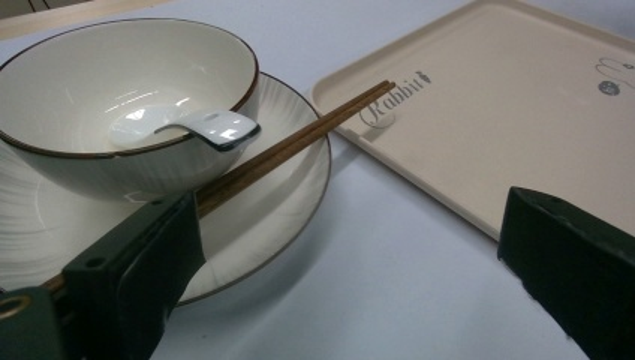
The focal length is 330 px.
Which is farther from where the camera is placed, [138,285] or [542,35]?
[542,35]

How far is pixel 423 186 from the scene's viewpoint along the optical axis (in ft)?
0.692

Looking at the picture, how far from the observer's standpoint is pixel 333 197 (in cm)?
20.7

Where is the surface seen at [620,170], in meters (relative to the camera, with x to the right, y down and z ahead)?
(0.233, -0.008, 0.249)

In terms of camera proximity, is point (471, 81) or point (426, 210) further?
point (471, 81)

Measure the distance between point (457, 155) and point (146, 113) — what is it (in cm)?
21.4

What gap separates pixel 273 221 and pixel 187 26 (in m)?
0.126

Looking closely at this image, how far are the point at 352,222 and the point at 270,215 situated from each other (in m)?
0.049

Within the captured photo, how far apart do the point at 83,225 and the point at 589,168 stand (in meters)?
0.343

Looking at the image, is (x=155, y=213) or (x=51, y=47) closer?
(x=155, y=213)

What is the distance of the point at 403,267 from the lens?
0.592 ft

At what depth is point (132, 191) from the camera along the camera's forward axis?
140 millimetres

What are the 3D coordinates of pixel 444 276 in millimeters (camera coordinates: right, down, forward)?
(70, 53, 179)

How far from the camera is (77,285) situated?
0.055 metres

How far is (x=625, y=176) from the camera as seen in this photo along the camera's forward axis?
0.245 meters

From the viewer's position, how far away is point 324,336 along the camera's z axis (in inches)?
6.05

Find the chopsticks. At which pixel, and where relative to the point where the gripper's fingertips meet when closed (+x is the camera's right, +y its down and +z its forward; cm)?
(300, 138), offset (-2.0, -3.1, 7.3)

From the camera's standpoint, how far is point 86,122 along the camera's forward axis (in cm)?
18.1
